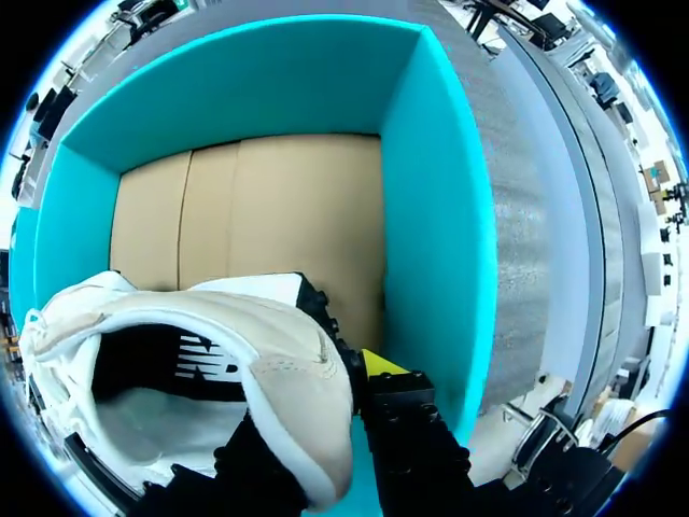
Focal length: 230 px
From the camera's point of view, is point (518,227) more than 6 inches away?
yes
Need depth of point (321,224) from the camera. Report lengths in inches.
Around 7.8 inches.
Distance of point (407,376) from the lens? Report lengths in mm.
Estimated at 85 millimetres.
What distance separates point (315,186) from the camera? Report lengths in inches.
It's about 7.9 inches away.
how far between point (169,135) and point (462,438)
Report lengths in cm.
Close to 32.5 centimetres.
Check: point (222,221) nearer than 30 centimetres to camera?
yes
